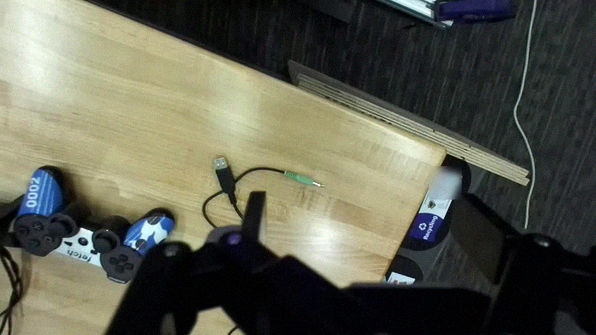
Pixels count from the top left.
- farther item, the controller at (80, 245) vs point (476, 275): point (476, 275)
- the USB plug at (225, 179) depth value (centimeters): 38.2
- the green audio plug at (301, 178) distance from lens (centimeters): 39.6
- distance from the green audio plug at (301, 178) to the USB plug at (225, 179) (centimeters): 8.6
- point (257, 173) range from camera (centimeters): 39.8
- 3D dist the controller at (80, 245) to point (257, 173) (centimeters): 20.2
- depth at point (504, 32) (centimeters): 132.7
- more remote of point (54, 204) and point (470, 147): point (470, 147)
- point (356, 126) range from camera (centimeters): 39.1
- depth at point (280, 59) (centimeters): 131.3
